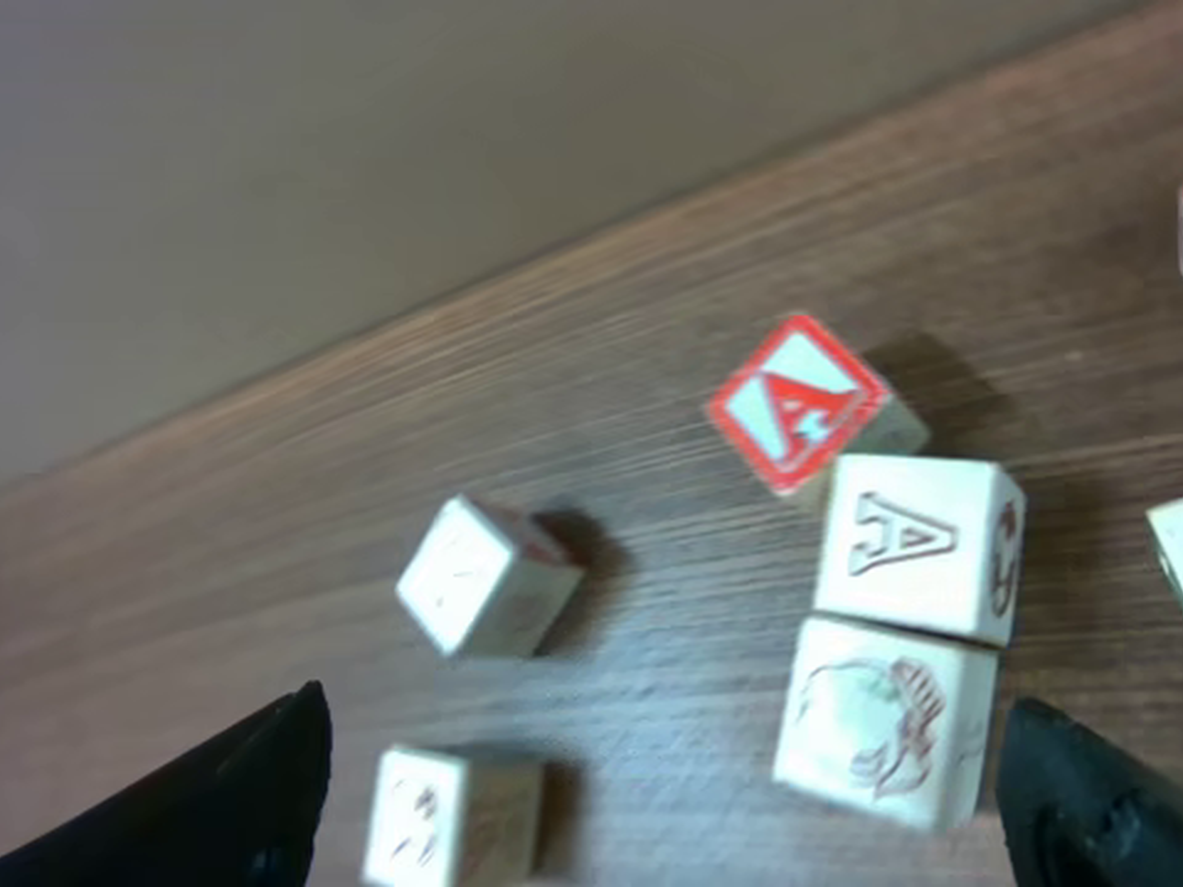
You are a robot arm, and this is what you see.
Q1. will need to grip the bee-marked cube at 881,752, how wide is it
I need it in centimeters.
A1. 3.6 cm

